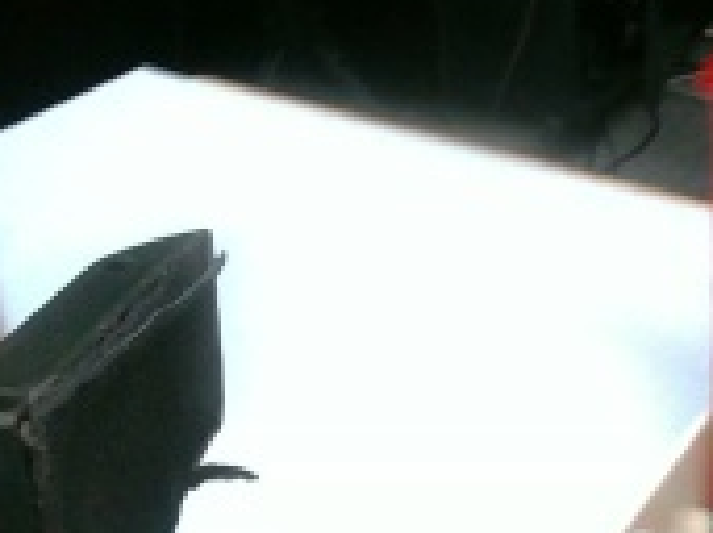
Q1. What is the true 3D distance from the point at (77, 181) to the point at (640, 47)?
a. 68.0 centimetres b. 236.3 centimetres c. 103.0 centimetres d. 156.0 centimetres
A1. d

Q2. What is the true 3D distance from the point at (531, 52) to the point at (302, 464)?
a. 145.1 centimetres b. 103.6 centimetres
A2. a

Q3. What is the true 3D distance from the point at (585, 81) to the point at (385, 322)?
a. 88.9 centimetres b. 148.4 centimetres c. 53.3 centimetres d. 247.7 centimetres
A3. b

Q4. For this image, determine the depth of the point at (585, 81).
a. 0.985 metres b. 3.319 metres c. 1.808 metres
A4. c

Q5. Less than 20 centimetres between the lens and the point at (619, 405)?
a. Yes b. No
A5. b

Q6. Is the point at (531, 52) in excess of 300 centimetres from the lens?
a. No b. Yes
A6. a

